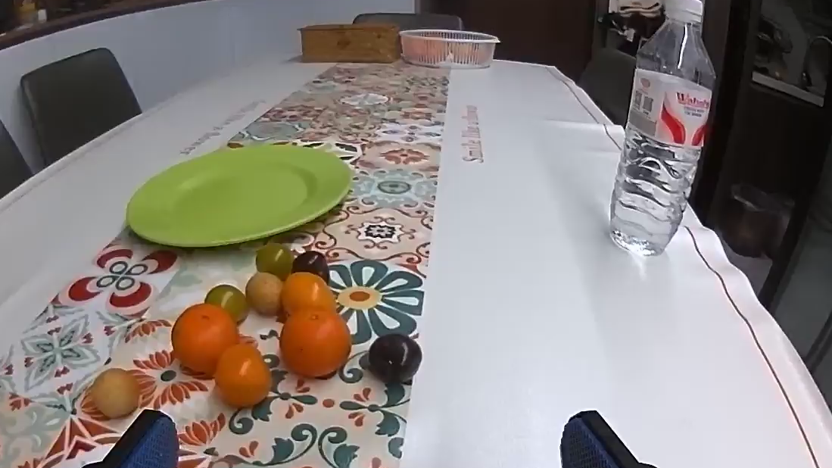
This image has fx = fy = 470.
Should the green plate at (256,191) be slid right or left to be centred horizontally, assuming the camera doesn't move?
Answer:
Right.
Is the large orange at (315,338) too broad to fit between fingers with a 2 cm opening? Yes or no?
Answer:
Yes.
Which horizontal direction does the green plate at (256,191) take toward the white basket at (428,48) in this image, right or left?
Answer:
Right.
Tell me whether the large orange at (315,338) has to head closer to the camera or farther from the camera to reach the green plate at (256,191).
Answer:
Farther.
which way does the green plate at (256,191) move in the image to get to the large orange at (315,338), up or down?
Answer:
Down.
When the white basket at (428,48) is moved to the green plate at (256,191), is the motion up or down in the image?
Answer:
Down.
